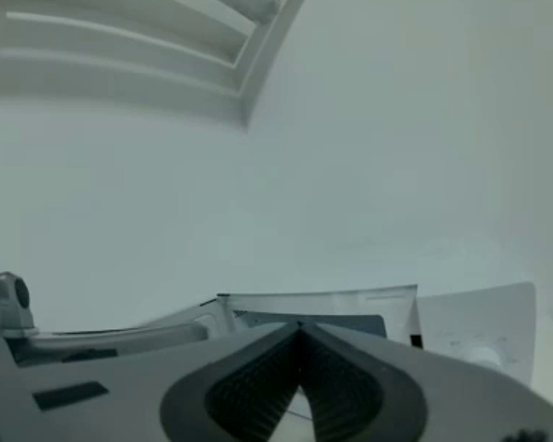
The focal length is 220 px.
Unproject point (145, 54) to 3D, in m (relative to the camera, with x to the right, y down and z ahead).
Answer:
(-0.495, -0.593, 0.632)

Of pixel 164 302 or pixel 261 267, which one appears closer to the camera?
pixel 164 302

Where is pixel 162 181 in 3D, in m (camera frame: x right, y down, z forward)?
(-0.331, -0.111, 0.605)

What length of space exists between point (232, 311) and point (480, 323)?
0.368 meters

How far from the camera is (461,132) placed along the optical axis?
373mm

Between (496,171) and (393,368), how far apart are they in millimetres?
532

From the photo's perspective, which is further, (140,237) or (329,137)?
(329,137)

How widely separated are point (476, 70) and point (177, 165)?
2.774 ft

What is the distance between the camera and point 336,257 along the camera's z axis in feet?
2.102

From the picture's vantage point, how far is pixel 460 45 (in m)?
0.329

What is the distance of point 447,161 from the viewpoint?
0.406 m

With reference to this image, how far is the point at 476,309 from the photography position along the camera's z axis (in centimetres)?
11.9

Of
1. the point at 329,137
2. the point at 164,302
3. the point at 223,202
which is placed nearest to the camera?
the point at 164,302

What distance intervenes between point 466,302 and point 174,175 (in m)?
0.706

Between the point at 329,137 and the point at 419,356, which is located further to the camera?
the point at 329,137

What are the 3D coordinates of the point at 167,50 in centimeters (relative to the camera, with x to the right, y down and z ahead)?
(-45.0, -66.4, 70.0)

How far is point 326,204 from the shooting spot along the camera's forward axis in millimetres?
648

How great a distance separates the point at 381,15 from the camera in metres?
0.447

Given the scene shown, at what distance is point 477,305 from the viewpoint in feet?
0.387

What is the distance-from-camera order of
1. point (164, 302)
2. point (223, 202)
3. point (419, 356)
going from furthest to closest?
point (223, 202) → point (164, 302) → point (419, 356)

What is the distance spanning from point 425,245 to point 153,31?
3.951 ft

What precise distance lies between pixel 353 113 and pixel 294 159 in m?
0.248

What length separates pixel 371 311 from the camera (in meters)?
0.210
